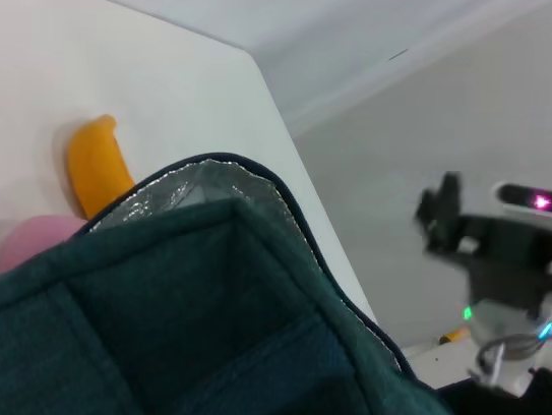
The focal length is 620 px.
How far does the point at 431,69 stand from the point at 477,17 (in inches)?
8.70

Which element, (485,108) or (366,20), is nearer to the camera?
(366,20)

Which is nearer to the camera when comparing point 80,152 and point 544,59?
point 80,152

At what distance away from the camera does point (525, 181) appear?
4.608 ft

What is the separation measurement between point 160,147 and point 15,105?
0.530ft

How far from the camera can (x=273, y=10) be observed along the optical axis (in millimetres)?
757

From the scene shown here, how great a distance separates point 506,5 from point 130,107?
2.935 feet

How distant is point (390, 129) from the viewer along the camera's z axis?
56.99 inches

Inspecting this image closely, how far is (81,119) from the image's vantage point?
46.6 cm

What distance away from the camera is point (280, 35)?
2.786 ft

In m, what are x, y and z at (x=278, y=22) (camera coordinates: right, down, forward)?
(0.002, -0.237, 0.804)

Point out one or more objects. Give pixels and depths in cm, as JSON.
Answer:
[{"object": "banana", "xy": [98, 170], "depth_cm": 41.9}, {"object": "pink peach", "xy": [31, 244], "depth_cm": 35.7}]

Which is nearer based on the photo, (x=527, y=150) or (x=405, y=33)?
(x=405, y=33)

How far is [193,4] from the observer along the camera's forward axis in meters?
0.649

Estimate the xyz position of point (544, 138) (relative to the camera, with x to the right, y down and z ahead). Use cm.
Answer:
(57.5, -14.7, 136.9)

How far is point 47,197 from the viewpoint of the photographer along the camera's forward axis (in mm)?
397

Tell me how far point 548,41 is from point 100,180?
1.165 metres

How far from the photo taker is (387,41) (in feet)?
3.558
